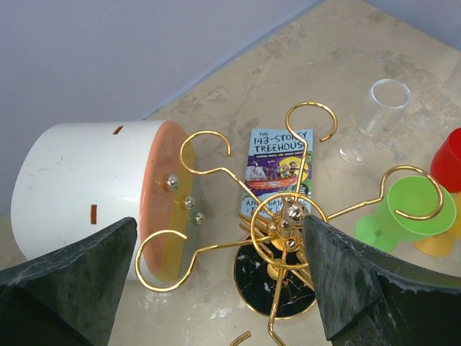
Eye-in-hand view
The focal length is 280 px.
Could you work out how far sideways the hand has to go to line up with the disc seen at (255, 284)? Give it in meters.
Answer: right: 0.045 m
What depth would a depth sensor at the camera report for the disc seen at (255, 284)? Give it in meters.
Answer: 0.476 m
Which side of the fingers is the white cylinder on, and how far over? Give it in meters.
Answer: left: 0.160 m
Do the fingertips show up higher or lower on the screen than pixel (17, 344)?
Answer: higher
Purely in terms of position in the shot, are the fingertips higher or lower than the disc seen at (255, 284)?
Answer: higher
